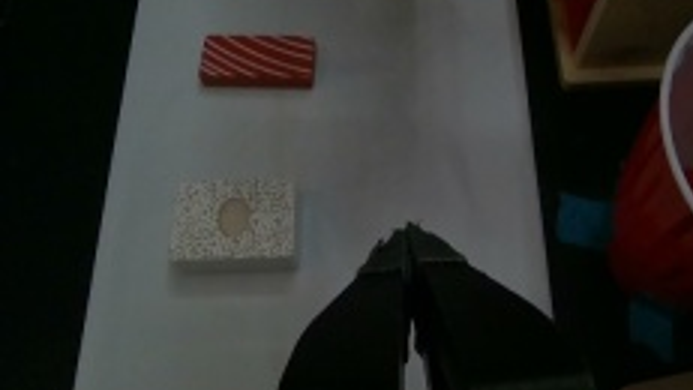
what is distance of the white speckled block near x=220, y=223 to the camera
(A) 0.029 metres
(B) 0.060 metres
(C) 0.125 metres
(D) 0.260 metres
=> D
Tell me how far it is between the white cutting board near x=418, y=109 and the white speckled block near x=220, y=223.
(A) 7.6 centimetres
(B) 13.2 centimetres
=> B
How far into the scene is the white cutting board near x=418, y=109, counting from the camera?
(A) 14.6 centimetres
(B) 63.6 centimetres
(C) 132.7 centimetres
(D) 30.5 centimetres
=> D
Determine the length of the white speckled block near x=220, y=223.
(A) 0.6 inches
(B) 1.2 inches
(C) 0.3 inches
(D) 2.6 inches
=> D
